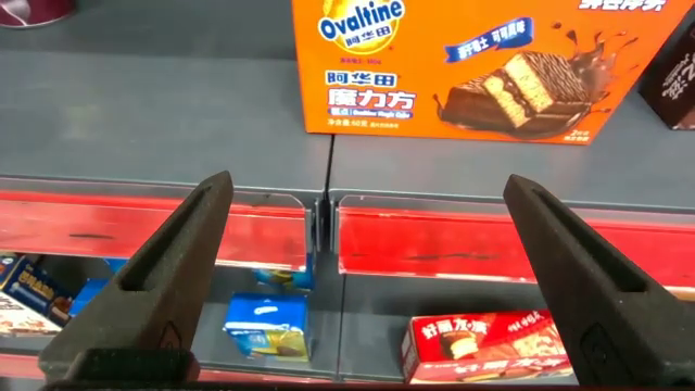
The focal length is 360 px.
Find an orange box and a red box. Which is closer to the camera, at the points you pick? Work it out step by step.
Orange box: at (476, 70), depth ≈ 17.6 cm
Red box: at (469, 348), depth ≈ 40.7 cm
Compare the depths: 17.6 < 40.7
Answer: orange box
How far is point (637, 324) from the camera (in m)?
0.068
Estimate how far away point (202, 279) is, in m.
0.095
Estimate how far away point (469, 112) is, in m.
0.196
